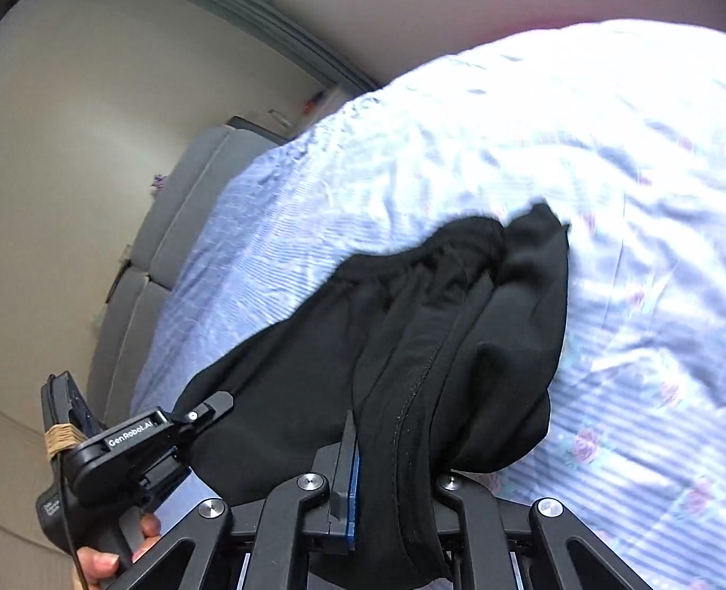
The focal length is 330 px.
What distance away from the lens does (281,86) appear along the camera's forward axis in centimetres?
177.7

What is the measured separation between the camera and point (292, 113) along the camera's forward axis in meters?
1.87

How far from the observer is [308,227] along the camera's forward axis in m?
0.56

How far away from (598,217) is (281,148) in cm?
139.0

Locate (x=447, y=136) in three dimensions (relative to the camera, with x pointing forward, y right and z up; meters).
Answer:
(0.382, 0.108, 0.211)

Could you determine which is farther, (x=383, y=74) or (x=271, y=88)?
(x=271, y=88)

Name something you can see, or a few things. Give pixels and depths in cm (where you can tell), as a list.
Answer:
- elastic waistband [426,253]
- pants [426,337]
- grey padded headboard [172,232]: 139.9 cm

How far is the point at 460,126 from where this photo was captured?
1.225 ft

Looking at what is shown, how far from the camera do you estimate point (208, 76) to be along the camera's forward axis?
152.8cm

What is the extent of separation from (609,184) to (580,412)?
0.587 feet

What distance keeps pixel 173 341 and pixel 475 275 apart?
115.4 cm

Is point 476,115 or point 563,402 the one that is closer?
point 563,402

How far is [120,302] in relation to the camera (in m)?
1.37

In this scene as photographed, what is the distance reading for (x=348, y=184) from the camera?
527 mm

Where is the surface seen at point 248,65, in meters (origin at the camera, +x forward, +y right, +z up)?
(1.626, -0.749, 1.501)

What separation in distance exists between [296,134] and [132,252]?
1.14 metres

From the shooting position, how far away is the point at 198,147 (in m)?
1.46

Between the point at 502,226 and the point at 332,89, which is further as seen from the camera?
the point at 332,89
